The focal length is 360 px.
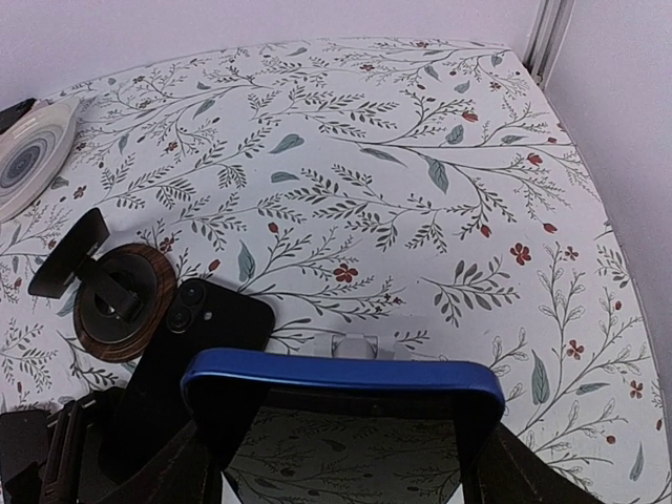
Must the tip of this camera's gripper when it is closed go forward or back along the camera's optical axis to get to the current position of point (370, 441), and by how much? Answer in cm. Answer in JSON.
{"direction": "back", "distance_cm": 2.2}

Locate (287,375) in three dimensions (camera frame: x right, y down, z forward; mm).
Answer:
(-9, 23, 64)

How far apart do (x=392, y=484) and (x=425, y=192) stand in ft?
0.717

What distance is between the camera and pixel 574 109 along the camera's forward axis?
0.346 m

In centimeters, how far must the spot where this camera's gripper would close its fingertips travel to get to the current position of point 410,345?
12.2

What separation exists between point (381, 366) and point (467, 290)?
176 millimetres

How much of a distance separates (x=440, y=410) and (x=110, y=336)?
22.7 cm

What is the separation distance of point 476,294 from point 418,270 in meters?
0.042

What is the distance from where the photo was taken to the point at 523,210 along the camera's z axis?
0.832 feet

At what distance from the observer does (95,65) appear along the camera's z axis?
39.4 cm

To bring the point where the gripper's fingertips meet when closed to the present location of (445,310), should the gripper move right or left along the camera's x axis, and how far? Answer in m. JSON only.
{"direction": "right", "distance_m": 0.067}

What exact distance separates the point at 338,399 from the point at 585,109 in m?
0.431

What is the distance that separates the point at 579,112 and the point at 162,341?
0.474 metres

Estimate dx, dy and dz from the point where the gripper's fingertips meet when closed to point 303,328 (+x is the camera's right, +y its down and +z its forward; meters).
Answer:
(-0.022, -0.004, 0.123)

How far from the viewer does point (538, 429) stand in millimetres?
174

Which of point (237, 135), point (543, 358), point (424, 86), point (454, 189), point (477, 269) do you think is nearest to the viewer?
point (543, 358)

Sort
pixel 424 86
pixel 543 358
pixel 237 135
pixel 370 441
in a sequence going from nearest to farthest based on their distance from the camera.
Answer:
pixel 370 441 < pixel 543 358 < pixel 237 135 < pixel 424 86

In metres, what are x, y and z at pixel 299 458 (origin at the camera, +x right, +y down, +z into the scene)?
(-0.009, 0.051, 0.077)

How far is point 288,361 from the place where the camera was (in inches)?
2.62

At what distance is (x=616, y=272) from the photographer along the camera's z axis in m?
0.221

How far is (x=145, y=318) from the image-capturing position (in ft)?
0.696

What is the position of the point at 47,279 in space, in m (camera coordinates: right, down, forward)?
(-0.175, 0.018, 0.167)

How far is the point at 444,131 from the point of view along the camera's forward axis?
0.299 m

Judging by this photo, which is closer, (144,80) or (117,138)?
(117,138)

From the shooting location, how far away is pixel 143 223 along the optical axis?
0.265 m

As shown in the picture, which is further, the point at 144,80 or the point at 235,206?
the point at 144,80
